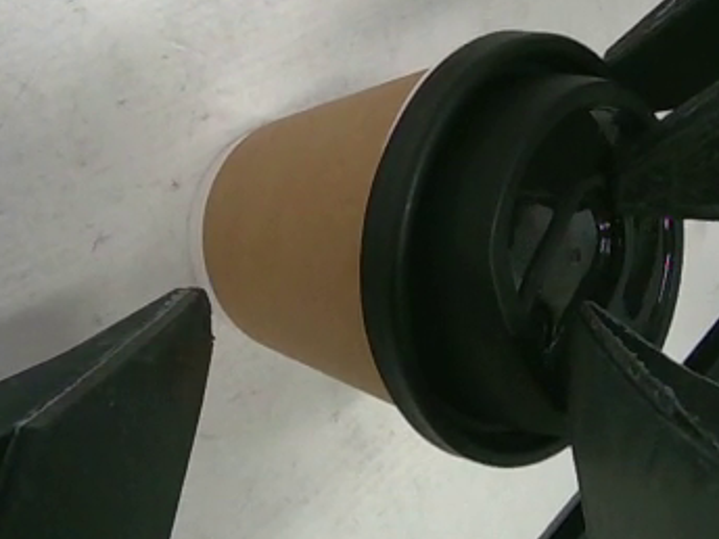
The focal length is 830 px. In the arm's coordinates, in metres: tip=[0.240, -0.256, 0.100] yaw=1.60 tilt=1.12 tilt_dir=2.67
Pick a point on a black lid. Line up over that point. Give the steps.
Black lid: at (467, 264)
Where the gripper would land: (381, 315)
Gap right in the image ≈ -0.001 m
Gap up in the image ≈ 0.010 m
Image right, in the arm's axes = (cos(yaw), sin(yaw)) = (cos(1.60), sin(1.60)) = (-0.029, 1.000)
Image up, in the arm's axes = (-sin(yaw), cos(yaw)) = (-1.000, -0.029)
Move = gap right × image right + gap up × image up = -0.001 × (-0.029, 1.000) + 0.010 × (-1.000, -0.029) = (-0.010, -0.001) m
Goal = tip + move = (0.240, -0.256) + (-0.010, -0.001) = (0.230, -0.257) m
Length of the move = √((-0.010)² + (-0.001)²) = 0.010 m
Lined up before the move (within 0.02 m)? 0.010 < 0.02, so yes
